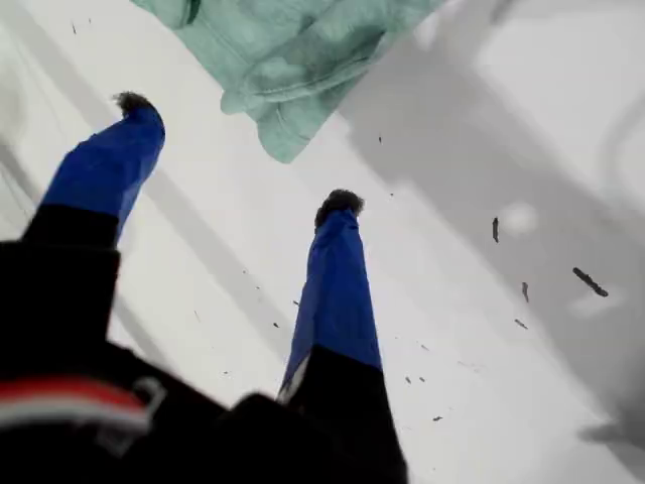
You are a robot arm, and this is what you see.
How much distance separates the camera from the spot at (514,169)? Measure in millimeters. About 184 mm from the camera.
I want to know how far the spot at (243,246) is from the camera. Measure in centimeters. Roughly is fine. 31 cm from the camera.
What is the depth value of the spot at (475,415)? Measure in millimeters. About 243 mm.
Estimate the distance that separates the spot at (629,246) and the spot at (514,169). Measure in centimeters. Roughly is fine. Somewhere around 5 cm.
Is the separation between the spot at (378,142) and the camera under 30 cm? yep
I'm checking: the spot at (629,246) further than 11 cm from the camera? yep
